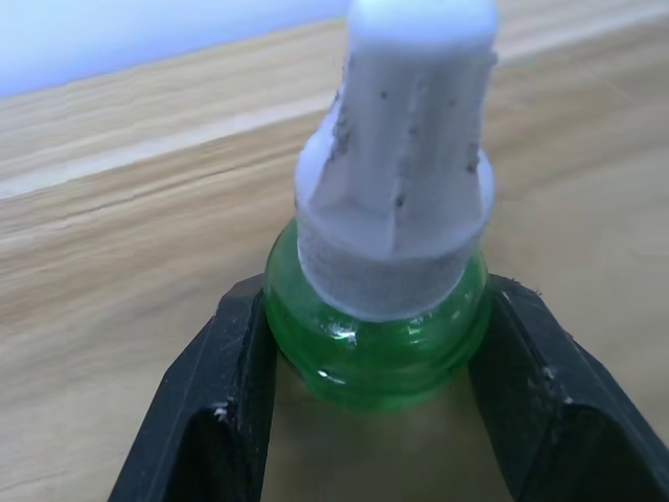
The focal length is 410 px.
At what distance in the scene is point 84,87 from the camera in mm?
167

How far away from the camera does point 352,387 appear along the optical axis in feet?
0.225

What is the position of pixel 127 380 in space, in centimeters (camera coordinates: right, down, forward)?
(-4.8, 3.0, 9.4)

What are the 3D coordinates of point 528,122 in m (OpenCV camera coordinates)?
(0.066, -0.043, 0.139)

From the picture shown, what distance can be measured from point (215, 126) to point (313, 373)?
0.111m

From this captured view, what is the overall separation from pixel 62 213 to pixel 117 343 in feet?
0.180

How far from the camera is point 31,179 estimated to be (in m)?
0.138

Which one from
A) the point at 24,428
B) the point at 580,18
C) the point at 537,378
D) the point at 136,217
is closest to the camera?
the point at 537,378

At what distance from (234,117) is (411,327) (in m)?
0.117

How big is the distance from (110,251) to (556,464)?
11.7 cm

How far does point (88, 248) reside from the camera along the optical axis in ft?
0.389

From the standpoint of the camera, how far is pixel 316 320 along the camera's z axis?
0.066m

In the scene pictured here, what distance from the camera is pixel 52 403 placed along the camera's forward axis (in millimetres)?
93

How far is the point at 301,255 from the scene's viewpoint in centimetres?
6.3

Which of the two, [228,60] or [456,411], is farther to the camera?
[228,60]

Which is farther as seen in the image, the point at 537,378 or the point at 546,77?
the point at 546,77

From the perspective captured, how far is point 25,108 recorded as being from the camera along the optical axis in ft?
0.530

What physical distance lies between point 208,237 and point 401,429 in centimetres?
7.3

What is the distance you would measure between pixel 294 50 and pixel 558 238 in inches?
5.01

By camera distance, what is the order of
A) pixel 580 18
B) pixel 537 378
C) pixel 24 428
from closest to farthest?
pixel 537 378 < pixel 24 428 < pixel 580 18

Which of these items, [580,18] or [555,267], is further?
[580,18]

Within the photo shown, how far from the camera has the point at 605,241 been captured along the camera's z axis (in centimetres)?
10.9

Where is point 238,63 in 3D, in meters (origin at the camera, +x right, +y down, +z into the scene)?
(-0.039, -0.077, 0.168)
